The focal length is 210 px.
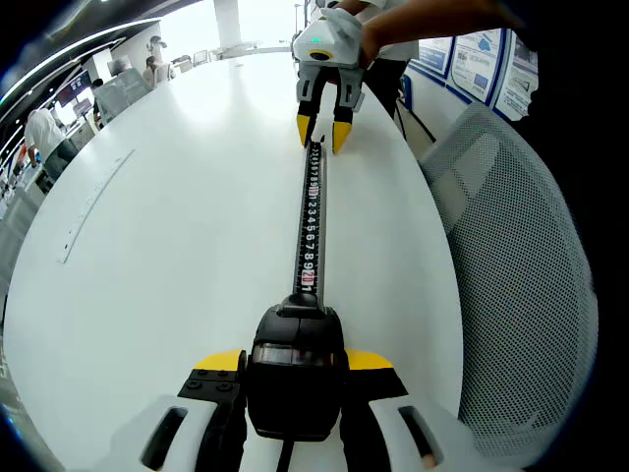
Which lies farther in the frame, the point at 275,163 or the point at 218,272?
the point at 275,163

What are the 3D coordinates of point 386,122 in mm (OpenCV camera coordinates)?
(161, -247, 327)

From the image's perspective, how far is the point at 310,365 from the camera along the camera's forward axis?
0.08 meters

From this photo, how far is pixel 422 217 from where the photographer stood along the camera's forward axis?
0.21 meters

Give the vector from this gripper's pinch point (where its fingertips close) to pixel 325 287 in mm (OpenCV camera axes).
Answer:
(15, -25, 64)

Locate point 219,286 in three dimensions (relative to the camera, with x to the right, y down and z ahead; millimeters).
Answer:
(-79, 35, 182)

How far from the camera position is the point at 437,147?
0.25 meters

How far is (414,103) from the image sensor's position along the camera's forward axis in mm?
1588

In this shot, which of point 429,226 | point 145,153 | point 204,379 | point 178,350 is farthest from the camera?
point 145,153

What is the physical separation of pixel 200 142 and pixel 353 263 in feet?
1.12

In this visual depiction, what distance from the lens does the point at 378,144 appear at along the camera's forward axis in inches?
11.19

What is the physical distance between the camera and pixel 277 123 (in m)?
0.32

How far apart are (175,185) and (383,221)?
28.9 centimetres

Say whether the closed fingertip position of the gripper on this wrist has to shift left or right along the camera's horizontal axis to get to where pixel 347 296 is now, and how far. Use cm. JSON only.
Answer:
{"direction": "right", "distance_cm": 3.4}

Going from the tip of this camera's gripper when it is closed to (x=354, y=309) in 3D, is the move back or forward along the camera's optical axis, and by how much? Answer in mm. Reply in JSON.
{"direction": "forward", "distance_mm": 53}

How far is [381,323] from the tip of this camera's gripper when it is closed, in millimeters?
78

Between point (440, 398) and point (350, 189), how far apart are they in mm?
245

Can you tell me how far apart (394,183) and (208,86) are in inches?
31.84

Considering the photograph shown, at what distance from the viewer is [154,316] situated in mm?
166

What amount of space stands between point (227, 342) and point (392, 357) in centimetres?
14.0

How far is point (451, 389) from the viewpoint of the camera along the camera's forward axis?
0.12m

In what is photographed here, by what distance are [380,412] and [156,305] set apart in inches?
8.53

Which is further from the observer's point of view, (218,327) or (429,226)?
(429,226)

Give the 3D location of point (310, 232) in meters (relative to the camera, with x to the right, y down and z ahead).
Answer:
(0.006, -0.016, 0.201)

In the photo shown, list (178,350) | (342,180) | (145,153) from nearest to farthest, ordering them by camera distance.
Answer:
(178,350)
(342,180)
(145,153)

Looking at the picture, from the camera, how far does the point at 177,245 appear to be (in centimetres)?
20.6

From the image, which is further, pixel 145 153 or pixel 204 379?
pixel 145 153
